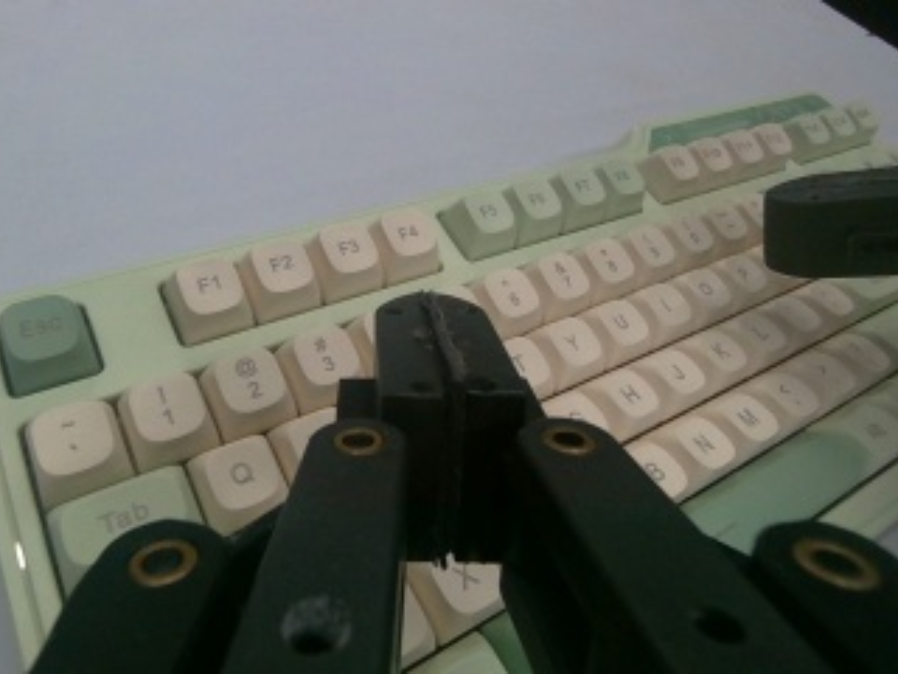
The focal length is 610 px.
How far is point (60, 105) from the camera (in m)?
0.235
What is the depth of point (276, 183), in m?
0.229
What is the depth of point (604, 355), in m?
0.166
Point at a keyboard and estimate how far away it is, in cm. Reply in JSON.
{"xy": [150, 372], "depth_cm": 14.0}
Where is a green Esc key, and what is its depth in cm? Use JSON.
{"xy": [49, 358], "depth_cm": 12.8}
